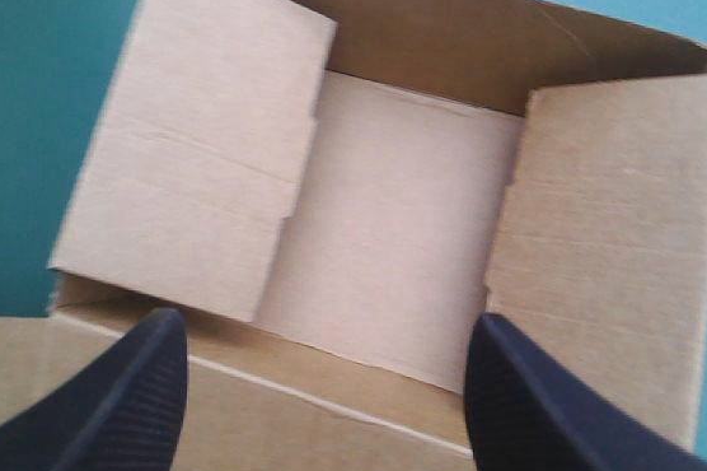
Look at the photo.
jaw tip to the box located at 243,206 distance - 20 centimeters
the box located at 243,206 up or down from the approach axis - down
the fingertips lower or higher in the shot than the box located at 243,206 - lower
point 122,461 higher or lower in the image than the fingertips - lower
